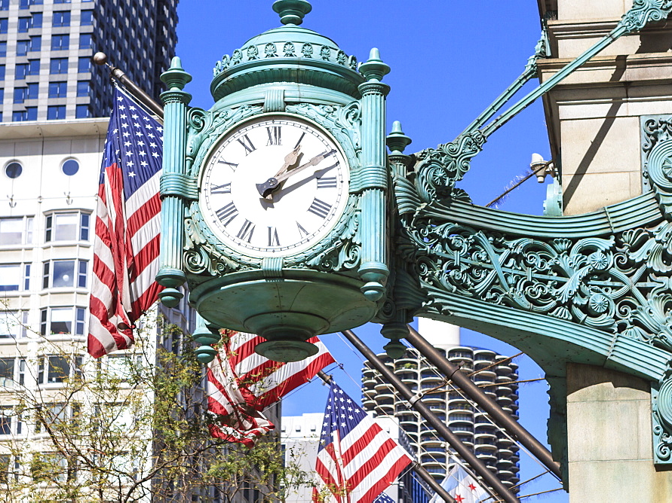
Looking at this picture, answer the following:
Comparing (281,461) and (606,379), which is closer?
(606,379)

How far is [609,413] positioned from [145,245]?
11.8 metres

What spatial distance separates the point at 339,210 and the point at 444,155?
1.30 meters

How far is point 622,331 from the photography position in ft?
41.5

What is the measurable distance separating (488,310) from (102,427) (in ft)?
70.8

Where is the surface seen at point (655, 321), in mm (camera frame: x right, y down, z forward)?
(2748, 607, 12644)

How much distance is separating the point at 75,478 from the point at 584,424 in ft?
62.1

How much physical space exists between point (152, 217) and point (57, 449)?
10.6 meters

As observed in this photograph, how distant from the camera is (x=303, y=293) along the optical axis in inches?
480

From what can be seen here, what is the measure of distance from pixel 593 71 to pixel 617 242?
1.78 m

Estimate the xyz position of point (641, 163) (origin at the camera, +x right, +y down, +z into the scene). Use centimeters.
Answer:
(279, -80, 1342)

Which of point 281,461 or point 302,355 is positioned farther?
point 281,461

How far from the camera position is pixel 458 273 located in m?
12.6

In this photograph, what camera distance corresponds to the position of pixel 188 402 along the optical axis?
110ft

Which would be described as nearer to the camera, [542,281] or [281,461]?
[542,281]

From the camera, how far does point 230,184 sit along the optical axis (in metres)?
12.3

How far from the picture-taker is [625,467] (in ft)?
41.2

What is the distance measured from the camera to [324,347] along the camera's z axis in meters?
35.1

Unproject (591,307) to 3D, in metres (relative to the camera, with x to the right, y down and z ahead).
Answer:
(2.20, 0.48, 12.63)

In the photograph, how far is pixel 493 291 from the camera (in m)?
12.6

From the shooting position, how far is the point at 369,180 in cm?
1201
